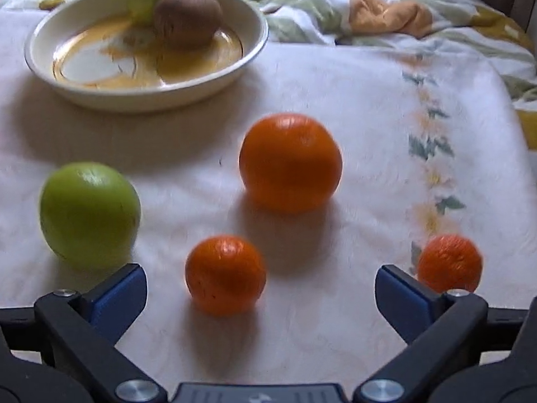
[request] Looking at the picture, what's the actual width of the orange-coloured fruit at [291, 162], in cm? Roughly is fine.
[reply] 6 centimetres
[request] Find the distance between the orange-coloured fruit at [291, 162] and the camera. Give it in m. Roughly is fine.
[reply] The orange-coloured fruit at [291, 162] sits about 0.21 metres away.
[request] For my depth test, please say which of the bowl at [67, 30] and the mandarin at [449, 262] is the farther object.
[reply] The bowl is further.
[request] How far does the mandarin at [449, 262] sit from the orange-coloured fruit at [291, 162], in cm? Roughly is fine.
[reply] They're about 10 centimetres apart.
